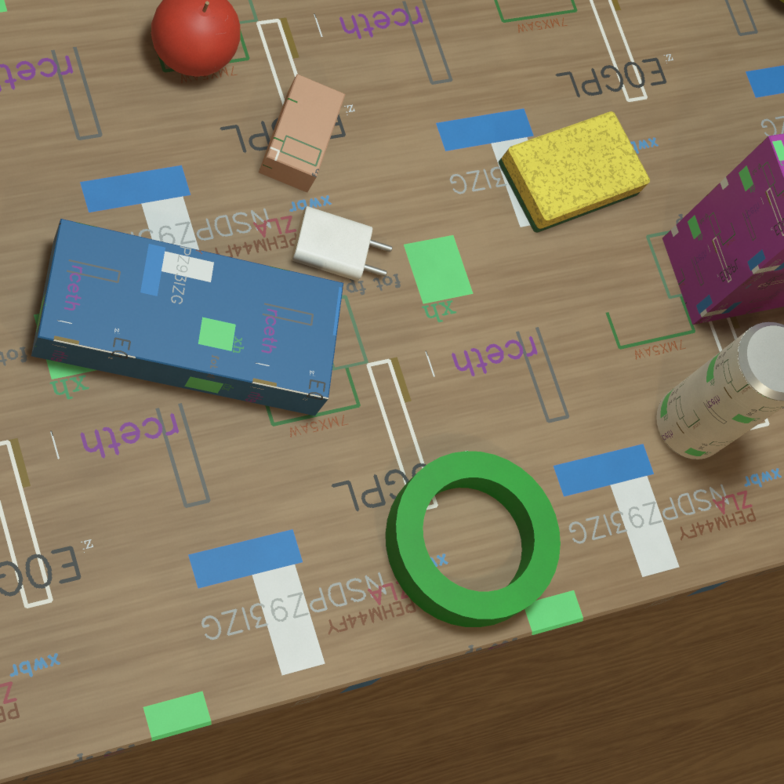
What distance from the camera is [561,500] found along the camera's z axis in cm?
129.3

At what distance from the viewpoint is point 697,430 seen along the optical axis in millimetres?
1287

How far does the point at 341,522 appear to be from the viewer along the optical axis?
1.242 metres

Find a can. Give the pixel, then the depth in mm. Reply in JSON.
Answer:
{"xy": [726, 394], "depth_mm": 1239}

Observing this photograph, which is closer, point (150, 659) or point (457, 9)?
point (150, 659)

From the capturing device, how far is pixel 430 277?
132.0 centimetres

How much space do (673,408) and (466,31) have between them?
0.318 m

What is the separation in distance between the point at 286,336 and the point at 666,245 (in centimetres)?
30.9

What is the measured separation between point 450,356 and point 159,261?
0.211m

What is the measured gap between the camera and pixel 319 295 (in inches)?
49.26

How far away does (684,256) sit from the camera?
4.462 ft

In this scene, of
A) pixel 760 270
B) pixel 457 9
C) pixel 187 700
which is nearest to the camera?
pixel 187 700

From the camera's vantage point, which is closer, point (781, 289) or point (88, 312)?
point (88, 312)

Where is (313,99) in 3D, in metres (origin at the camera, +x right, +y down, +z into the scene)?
(-0.053, -0.198, 1.309)

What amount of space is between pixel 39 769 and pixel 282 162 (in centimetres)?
42.6

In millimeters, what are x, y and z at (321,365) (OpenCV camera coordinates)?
(-45, -17, 1235)

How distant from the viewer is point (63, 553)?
118.2 centimetres

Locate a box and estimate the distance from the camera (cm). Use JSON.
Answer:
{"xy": [188, 318], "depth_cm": 121.9}

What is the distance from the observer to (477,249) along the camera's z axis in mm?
1338
